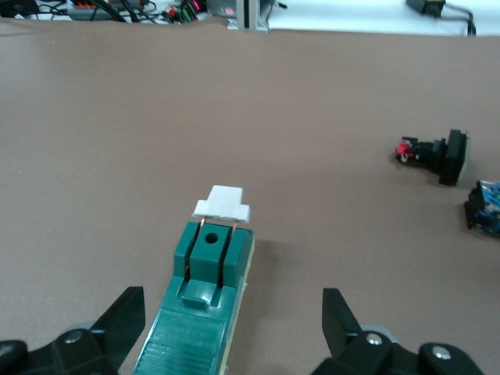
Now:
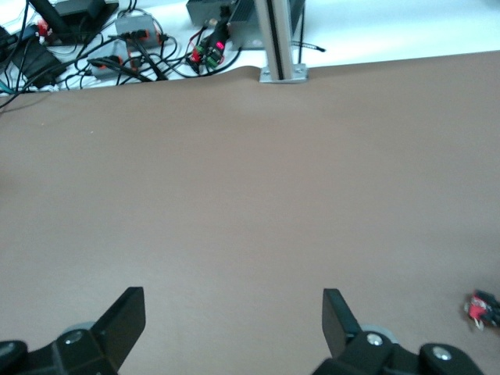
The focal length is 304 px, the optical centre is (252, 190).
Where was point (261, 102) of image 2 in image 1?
[226, 40]
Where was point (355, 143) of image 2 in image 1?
[306, 65]
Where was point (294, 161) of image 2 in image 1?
[251, 71]
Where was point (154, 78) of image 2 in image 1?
[129, 21]
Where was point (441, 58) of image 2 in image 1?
[379, 33]
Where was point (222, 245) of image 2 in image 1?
[169, 112]
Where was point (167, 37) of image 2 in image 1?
[148, 2]
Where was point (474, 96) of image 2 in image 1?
[404, 51]
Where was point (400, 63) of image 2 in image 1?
[347, 32]
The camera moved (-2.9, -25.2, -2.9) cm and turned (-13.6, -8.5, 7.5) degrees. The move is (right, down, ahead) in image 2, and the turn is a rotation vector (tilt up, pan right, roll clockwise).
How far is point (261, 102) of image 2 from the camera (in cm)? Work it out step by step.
Match in image 1: (226, 40)
Lens distortion: small
Without the rotation = (226, 40) rotated by (13.6, 8.5, -7.5) degrees = (243, -59)
Disparity in y = -59 - 102 = -161 px
Pixels from centre = -59 - 190 = -249 px
Depth = (focal length * move down - pixels from centre * move ahead) / disparity = (304 * (-25.2) - (-249) * (-2.9)) / (-161) = (-7660.8 - 722.1) / (-161) = -8382.9 / (-161) = 52.1 cm
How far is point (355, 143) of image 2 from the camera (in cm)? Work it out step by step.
Match in image 1: (306, 65)
Lens distortion: small
Without the rotation = (306, 65) rotated by (13.6, 8.5, -7.5) degrees = (340, -48)
Disparity in y = -48 - 143 = -191 px
Pixels from centre = -48 - 190 = -238 px
Depth = (focal length * move down - pixels from centre * move ahead) / disparity = (304 * (-25.2) - (-238) * (-2.9)) / (-191) = (-7660.8 - 690.2) / (-191) = -8351 / (-191) = 43.7 cm
